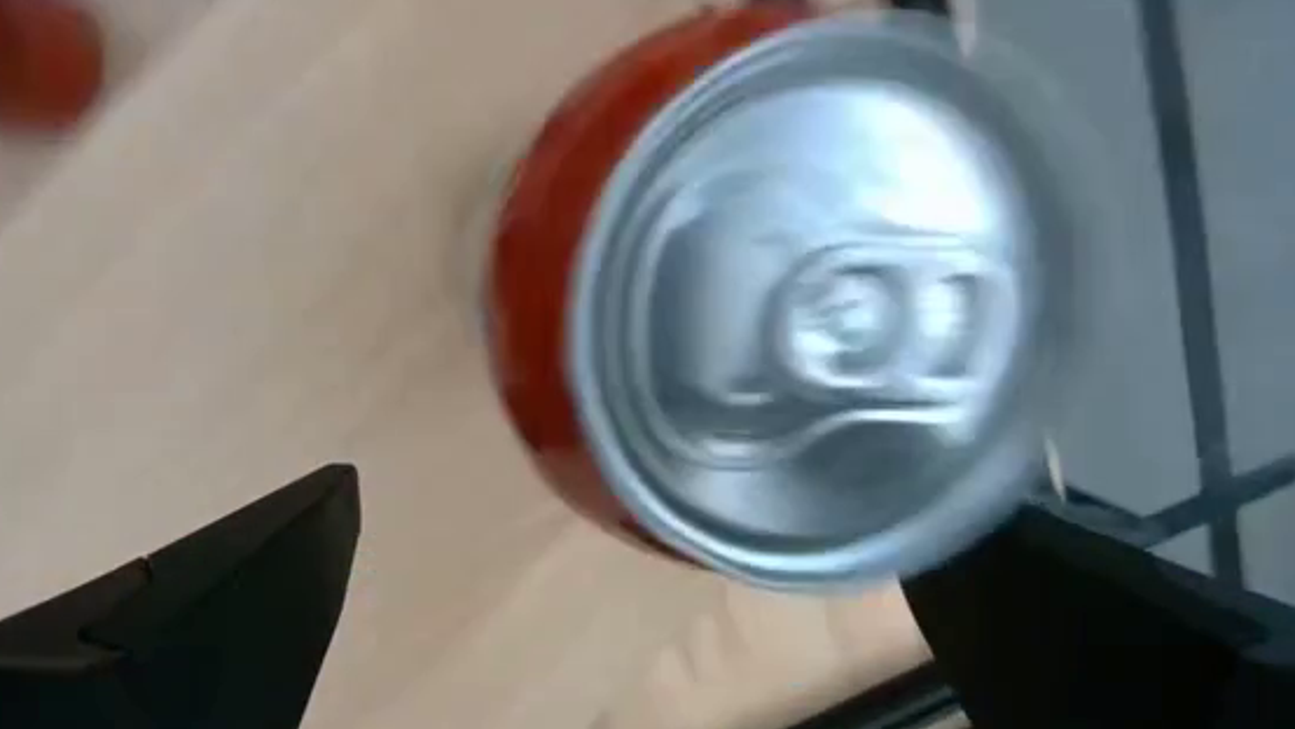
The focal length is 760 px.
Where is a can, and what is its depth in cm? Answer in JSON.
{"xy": [779, 276], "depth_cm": 7.0}
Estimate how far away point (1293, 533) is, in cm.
119.1
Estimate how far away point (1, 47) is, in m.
0.226
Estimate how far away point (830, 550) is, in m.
0.072
